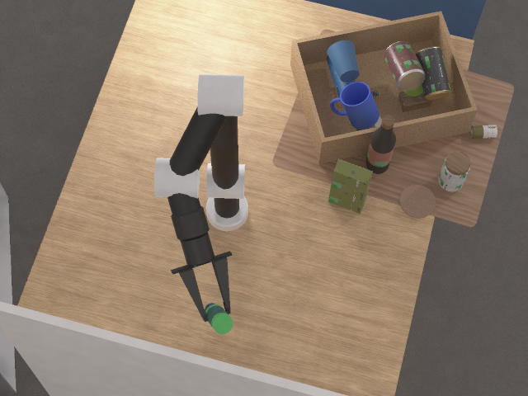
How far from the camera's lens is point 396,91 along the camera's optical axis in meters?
2.78

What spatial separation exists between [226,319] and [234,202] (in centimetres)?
43.3

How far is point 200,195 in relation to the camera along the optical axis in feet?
8.71

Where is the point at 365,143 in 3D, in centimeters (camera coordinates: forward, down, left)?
(265.2, -13.5, -25.3)

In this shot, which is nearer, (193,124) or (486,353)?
(193,124)

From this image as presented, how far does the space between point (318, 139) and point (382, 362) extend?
0.57 m

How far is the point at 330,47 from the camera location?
2.67 metres

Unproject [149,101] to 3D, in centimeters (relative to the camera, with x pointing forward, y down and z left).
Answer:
(276.3, -25.3, 29.8)

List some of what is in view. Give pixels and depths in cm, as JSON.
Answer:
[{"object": "can", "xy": [404, 66], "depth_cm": 262.2}, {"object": "jar", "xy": [454, 172], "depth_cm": 256.9}]

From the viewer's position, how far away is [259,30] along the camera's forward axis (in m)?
2.85

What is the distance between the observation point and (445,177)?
102.98 inches

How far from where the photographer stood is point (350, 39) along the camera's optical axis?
9.003ft

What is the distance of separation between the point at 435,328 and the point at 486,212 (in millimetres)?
451

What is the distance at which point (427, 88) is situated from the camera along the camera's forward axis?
2649mm

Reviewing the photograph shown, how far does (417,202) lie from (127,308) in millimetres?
766

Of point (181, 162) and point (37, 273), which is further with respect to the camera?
point (37, 273)

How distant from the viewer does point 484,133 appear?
8.872 ft

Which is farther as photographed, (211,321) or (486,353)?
(486,353)
